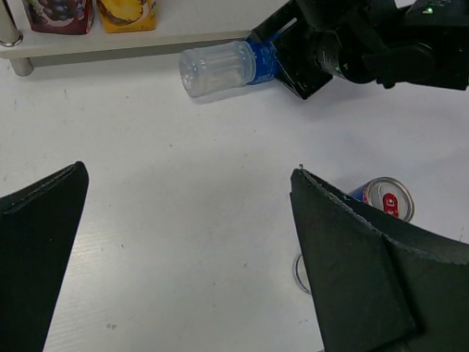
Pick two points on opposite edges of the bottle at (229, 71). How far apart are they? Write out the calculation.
True span ≈ 6.3 cm
Edges: (223, 44), (233, 87)
Span in the image = √((233 − 223)² + (87 − 44)²) = 44 px
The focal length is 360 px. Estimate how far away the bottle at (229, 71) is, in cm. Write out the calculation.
Distance from the camera = focal length × true span ÷ span in the image = 360 × 6.3 ÷ 44 = 51.5 cm
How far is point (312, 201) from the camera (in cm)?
12.1
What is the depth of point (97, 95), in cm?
50.0
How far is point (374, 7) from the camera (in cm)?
31.2
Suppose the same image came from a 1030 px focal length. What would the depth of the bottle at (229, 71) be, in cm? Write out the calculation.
Distance from the camera = focal length × true span ÷ span in the image = 1030 × 6.3 ÷ 44 = 147.5 cm
